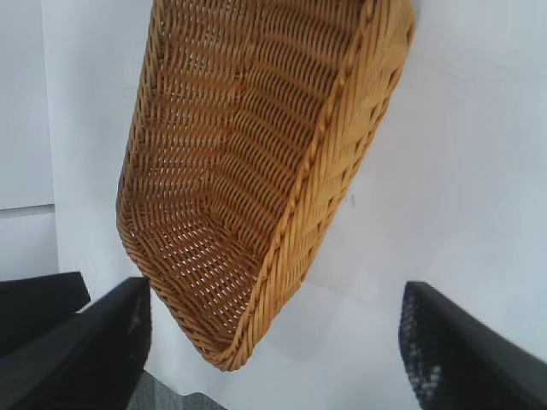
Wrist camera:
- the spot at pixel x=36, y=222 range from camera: 25.0 inches
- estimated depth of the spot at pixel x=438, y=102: 10.3 inches
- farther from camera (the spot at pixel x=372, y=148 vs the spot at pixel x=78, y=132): the spot at pixel x=78, y=132
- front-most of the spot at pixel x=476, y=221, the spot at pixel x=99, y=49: the spot at pixel x=476, y=221
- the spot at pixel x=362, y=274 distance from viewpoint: 12.0 inches
